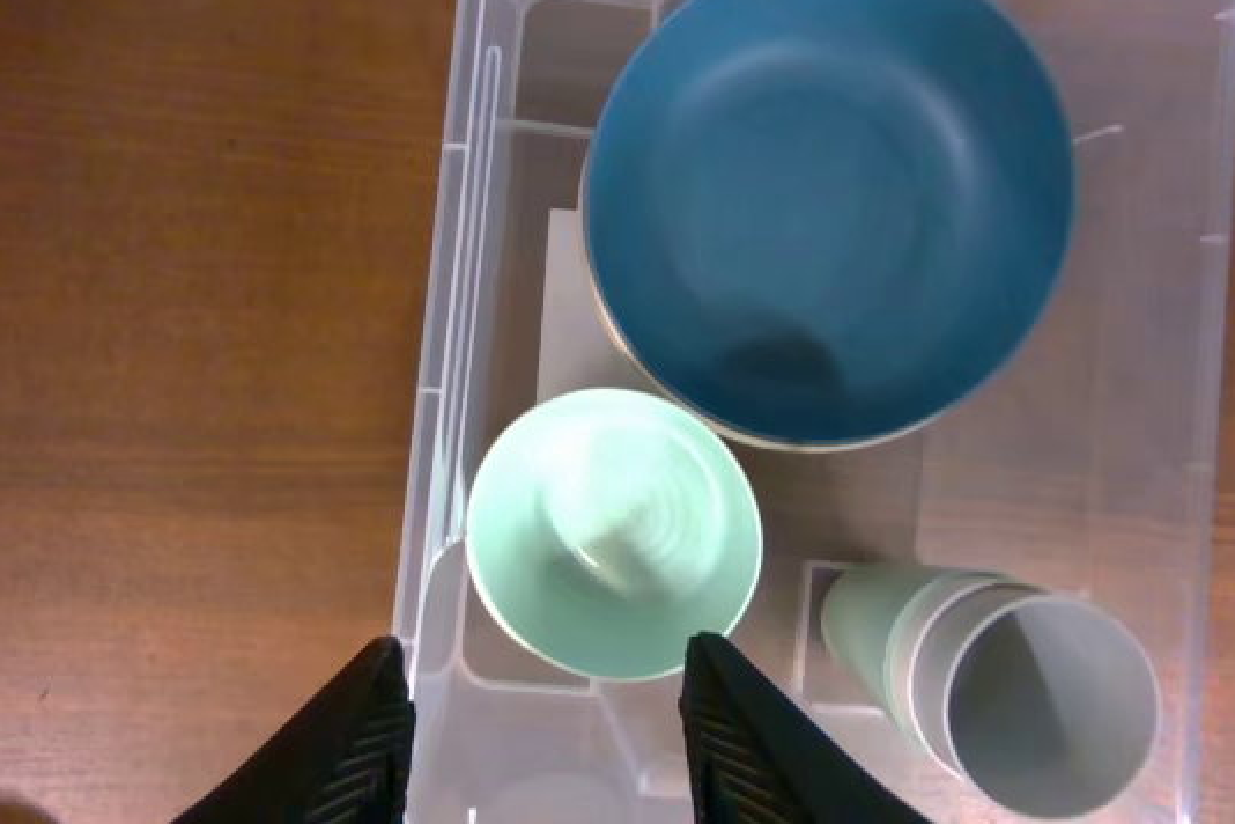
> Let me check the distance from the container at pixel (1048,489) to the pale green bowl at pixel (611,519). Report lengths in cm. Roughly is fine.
24 cm
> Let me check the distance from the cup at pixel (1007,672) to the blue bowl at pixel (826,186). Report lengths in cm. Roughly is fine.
23 cm
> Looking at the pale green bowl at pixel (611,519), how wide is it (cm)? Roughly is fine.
12 cm
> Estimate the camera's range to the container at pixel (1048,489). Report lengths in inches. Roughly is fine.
16 in
